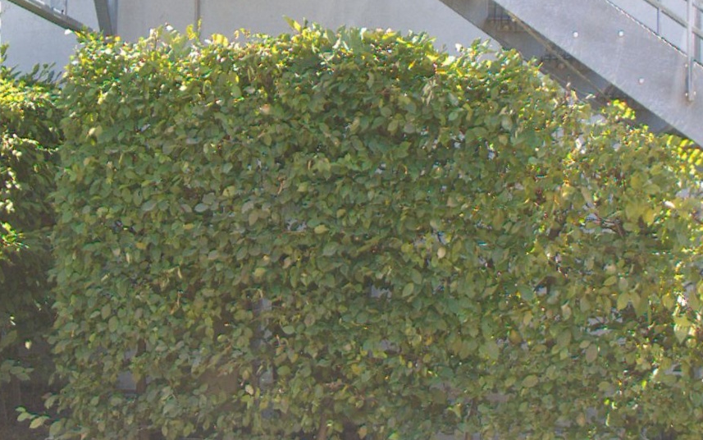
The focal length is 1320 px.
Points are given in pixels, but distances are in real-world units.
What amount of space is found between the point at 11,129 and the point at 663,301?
9.84 feet

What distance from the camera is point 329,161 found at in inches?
216

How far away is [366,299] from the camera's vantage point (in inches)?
218

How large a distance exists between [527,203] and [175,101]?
4.96ft

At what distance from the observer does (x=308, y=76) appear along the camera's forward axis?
548 centimetres

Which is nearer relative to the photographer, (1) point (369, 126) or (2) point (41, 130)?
(1) point (369, 126)

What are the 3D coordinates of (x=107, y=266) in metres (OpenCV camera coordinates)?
(-1.04, 0.19, 5.59)

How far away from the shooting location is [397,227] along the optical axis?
5.47 m

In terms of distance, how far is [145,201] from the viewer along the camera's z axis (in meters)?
5.60

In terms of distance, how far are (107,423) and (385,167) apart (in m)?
1.62

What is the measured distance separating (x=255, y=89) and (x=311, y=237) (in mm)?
670

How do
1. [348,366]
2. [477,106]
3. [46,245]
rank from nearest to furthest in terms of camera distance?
[477,106], [348,366], [46,245]

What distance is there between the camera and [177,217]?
18.8ft

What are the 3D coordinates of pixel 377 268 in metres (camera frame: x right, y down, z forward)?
(0.10, 0.19, 5.47)

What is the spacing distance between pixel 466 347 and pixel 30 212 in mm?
2334

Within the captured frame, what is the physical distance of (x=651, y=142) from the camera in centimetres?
540

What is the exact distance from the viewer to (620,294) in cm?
541

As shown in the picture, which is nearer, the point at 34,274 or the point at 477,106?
the point at 477,106

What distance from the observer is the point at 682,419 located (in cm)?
554

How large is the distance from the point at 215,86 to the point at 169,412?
133 centimetres

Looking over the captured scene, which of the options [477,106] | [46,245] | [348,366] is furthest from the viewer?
[46,245]

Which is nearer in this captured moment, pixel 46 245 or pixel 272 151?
pixel 272 151

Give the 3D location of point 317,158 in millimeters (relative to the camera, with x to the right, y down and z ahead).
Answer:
(-143, -243, 5500)
